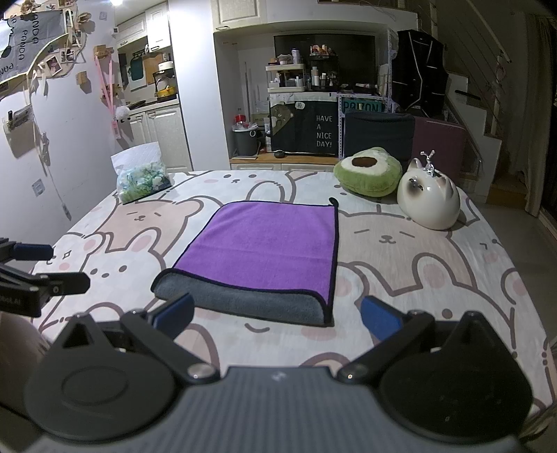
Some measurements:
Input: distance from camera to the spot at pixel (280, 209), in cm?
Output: 60.9 cm, roughly.
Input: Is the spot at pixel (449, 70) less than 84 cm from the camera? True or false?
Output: False
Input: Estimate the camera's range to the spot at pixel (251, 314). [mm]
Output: Its depth is about 371 mm.
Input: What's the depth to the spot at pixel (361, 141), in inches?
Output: Approximately 48.6 in.
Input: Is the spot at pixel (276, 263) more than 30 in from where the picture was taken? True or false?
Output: False
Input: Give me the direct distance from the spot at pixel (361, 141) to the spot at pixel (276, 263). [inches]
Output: Roughly 41.0 in in a straight line.
